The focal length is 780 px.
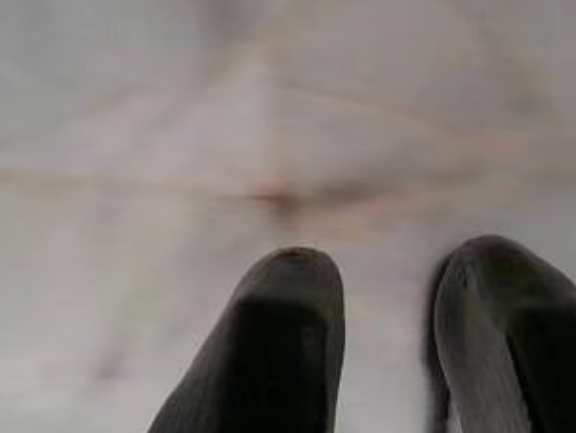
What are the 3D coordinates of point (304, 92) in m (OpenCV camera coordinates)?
(0.015, -0.105, 0.669)

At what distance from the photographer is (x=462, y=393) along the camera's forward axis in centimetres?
8.8

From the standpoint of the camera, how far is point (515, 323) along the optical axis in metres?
0.07

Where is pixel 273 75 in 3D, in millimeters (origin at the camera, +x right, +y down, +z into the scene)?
(-12, -122, 681)

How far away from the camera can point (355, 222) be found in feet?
2.13

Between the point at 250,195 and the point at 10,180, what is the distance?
0.24 meters

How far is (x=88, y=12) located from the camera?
746 mm

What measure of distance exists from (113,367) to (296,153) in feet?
0.86

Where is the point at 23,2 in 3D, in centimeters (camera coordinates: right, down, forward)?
(-25.3, -20.4, 76.0)

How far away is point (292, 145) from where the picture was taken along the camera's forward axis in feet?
2.19

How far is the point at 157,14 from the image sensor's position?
728 mm

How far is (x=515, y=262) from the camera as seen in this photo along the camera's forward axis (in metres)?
0.09

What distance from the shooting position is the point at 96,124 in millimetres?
736

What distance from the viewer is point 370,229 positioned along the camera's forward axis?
2.116ft
